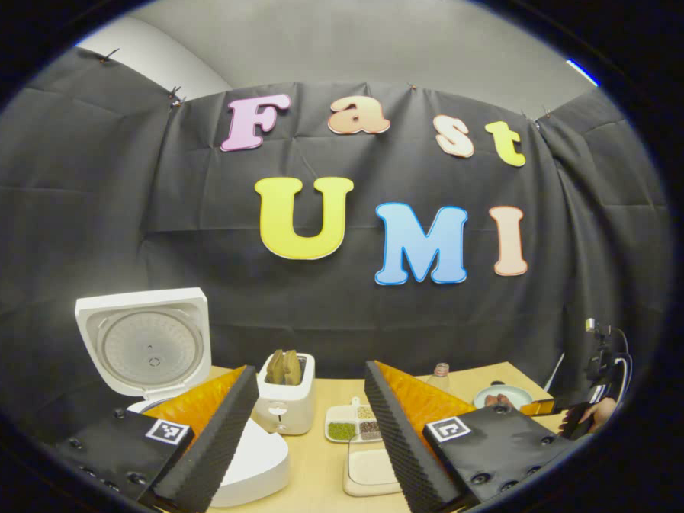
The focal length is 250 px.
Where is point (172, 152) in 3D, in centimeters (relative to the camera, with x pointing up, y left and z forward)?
(55.7, 74.9, 81.4)

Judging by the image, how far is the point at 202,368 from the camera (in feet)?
1.367

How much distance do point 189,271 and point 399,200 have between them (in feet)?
2.850

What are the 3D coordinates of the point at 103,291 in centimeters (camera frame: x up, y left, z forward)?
(-14.1, 85.1, 54.6)

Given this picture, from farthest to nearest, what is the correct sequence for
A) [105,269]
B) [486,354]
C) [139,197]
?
[486,354]
[139,197]
[105,269]

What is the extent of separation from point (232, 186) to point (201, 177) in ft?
0.529

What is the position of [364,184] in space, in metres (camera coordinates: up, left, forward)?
(0.299, -0.090, 0.859)

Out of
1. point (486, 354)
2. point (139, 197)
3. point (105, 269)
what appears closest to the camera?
point (105, 269)

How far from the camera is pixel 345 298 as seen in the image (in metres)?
0.862

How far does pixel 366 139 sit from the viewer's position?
2.799 ft

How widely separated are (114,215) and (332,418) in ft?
3.624

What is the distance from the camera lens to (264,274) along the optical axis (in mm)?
850

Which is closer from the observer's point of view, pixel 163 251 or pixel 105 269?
pixel 105 269

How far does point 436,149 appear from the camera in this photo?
849 millimetres

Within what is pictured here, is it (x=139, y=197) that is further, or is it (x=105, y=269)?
(x=139, y=197)

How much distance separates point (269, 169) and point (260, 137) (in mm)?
185

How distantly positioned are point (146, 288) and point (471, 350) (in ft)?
4.599

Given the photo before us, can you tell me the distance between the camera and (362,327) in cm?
86.5

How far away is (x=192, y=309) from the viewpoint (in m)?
0.378

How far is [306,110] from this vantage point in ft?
2.793

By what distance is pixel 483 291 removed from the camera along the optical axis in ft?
2.768

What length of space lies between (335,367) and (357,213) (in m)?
0.677
